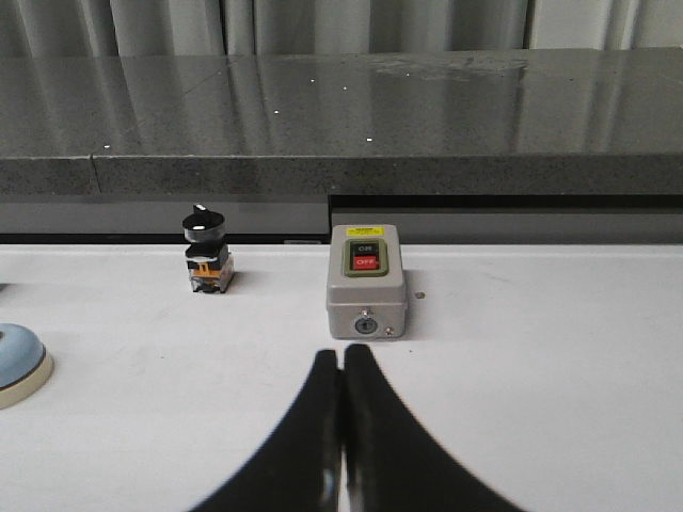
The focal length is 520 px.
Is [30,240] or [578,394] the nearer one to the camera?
[578,394]

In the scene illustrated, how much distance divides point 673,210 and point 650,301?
121mm

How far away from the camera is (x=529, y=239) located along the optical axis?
1.734ft

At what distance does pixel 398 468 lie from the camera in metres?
0.069

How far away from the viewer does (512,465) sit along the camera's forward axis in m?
0.299

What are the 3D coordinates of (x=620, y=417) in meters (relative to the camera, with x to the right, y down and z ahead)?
(0.174, 0.107, 0.327)

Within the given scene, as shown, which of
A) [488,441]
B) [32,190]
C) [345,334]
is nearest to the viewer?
[488,441]

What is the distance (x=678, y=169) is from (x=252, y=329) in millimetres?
393

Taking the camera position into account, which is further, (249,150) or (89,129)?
(89,129)

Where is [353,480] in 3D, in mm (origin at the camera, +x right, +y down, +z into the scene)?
(3, 39, 88)

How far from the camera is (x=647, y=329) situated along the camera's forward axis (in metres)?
0.403

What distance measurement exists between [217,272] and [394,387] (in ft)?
0.605

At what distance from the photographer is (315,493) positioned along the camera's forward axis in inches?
2.49

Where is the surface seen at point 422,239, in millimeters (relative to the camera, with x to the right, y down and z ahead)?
(86, -4, 536)

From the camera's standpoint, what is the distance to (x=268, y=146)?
1.684ft

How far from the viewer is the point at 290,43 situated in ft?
3.520

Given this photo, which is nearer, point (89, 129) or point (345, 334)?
point (345, 334)

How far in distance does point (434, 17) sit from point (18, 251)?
33.38 inches

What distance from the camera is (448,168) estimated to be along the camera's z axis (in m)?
0.479

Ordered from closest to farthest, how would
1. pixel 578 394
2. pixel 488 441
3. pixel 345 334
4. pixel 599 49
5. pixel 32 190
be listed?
pixel 488 441 < pixel 578 394 < pixel 345 334 < pixel 32 190 < pixel 599 49

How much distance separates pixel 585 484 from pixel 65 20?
120.1 centimetres

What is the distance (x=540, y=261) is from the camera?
1.625ft

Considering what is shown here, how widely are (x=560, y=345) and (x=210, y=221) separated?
29.0 centimetres
